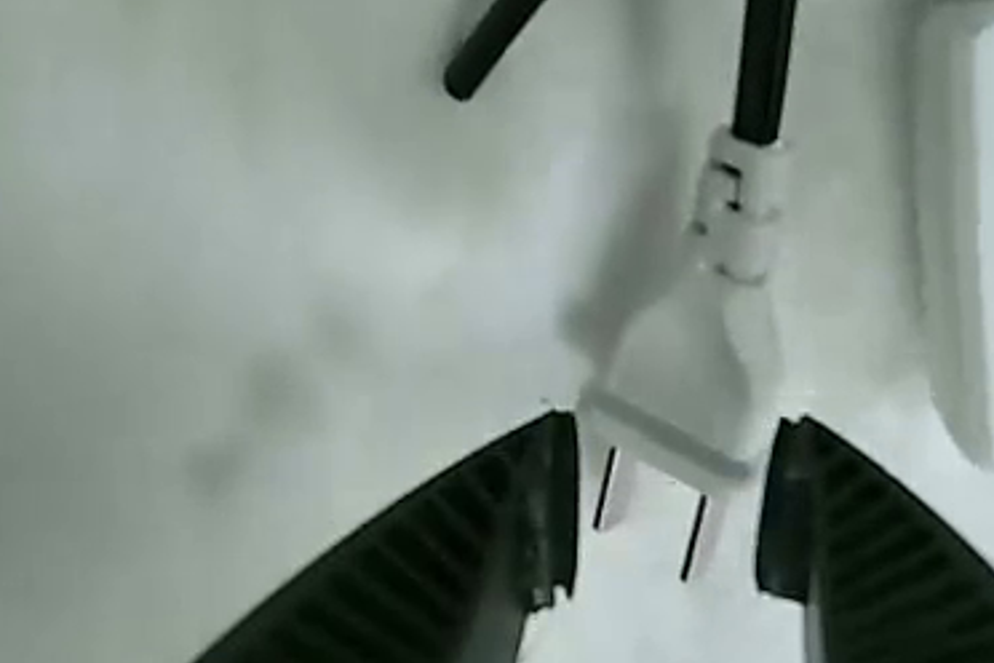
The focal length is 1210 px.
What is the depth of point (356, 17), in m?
0.135
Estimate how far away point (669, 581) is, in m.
0.165
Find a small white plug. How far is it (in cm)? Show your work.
Position in the image: (682, 402)
Opposite edges: (640, 314), (779, 384)
Size in pixels = √((779 - 640)² + (384 - 314)²) = 156 px
Actual size ≈ 1.8 cm
Depth = focal length · actual size / size in pixels = 1210 · 1.8 / 156 = 14.0 cm
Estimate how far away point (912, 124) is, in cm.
14.1
